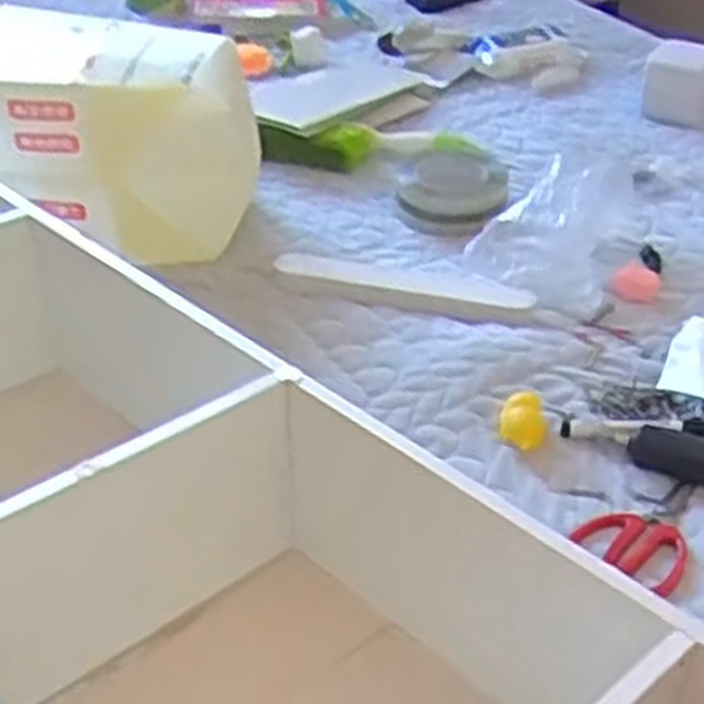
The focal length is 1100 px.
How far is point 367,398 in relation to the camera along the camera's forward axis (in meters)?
0.93

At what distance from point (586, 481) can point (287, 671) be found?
29.3 centimetres

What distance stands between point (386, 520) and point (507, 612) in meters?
0.10

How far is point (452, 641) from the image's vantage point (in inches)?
28.56

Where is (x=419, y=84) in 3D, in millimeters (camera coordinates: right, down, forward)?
(90, -343, 1457)

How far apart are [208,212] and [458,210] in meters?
0.27

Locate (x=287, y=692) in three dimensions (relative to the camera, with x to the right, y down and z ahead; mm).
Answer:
(-40, 213, 675)

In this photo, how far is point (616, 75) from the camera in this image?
1533mm

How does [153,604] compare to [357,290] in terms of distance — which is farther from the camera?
[357,290]

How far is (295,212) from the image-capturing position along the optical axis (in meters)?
1.19

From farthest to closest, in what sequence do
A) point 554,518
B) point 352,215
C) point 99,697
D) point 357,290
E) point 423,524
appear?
point 352,215 > point 357,290 > point 554,518 > point 423,524 > point 99,697

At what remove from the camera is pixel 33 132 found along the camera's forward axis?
103.5cm

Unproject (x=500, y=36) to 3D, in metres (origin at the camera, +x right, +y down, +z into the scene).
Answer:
(0.206, -0.429, 1.535)

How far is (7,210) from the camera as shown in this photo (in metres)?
0.91

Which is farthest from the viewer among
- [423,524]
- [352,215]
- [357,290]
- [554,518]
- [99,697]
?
[352,215]

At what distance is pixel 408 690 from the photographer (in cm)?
66.9

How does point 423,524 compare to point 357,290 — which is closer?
point 423,524

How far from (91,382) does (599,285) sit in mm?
481

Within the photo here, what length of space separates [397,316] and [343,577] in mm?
325

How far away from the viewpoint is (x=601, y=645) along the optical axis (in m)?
0.67

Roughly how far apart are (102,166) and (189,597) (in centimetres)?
46.6

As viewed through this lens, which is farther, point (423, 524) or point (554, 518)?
point (554, 518)

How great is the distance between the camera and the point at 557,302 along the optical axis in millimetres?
1047
